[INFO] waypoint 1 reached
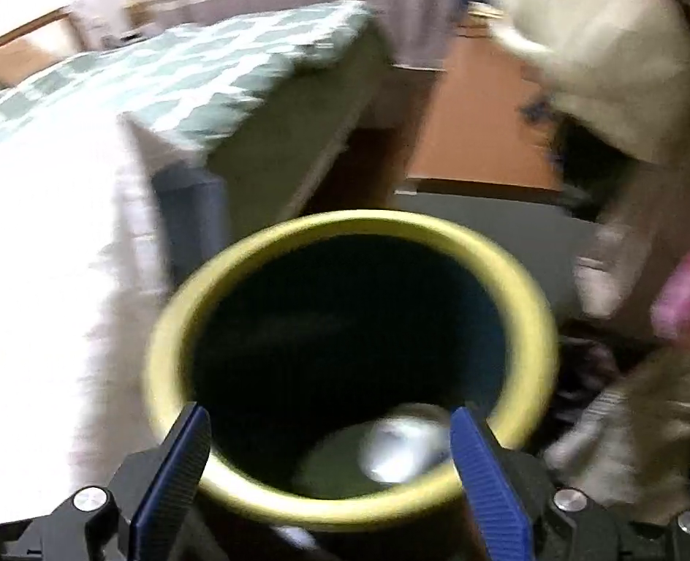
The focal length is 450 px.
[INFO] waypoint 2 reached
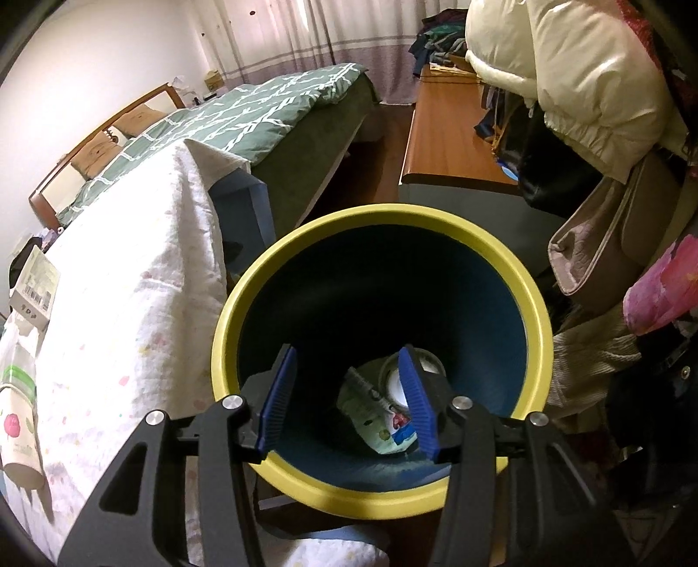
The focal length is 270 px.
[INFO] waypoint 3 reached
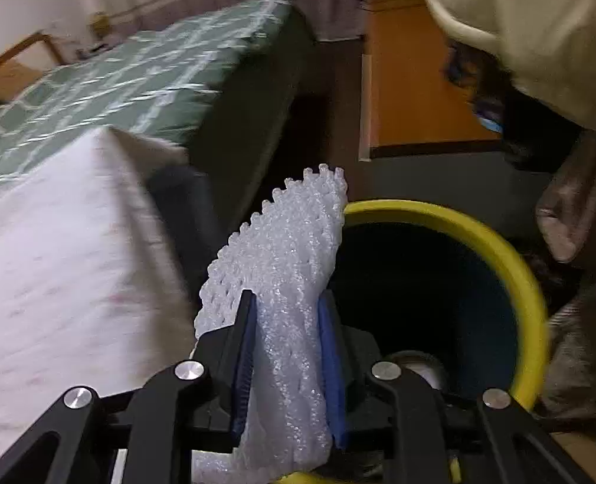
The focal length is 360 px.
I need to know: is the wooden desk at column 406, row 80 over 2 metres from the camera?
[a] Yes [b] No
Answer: [b] No
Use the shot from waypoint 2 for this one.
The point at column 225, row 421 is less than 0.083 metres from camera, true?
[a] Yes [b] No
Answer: [a] Yes
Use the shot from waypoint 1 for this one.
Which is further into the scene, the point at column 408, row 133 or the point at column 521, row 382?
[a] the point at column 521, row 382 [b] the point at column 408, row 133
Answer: [b] the point at column 408, row 133
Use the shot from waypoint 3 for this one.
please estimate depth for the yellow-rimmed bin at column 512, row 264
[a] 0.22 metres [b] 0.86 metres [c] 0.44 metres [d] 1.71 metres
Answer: [a] 0.22 metres
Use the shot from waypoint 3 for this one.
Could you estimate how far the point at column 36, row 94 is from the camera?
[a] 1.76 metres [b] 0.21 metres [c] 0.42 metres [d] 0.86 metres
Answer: [a] 1.76 metres
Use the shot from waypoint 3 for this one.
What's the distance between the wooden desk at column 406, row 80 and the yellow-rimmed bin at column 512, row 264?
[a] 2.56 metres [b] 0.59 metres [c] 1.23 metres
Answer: [b] 0.59 metres
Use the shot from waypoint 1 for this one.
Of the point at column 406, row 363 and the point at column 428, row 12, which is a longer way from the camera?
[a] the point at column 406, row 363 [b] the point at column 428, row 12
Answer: [b] the point at column 428, row 12
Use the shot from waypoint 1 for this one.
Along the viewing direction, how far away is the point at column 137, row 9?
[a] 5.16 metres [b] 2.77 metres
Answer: [b] 2.77 metres
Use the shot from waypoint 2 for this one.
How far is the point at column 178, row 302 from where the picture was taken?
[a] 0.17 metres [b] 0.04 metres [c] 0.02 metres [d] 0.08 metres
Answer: [a] 0.17 metres
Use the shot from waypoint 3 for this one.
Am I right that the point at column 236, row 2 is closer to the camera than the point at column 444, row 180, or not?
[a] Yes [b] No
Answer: [b] No
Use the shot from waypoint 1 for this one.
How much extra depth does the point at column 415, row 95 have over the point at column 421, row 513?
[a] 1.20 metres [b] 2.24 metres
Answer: [b] 2.24 metres
